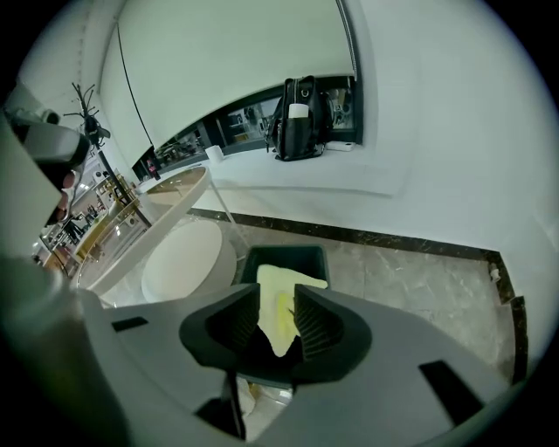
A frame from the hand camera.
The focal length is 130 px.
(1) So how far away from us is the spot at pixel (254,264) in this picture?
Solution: approx. 12.8 inches
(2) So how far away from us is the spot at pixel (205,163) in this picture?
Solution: approx. 33.6 inches
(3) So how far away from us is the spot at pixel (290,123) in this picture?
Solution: approx. 14.7 inches
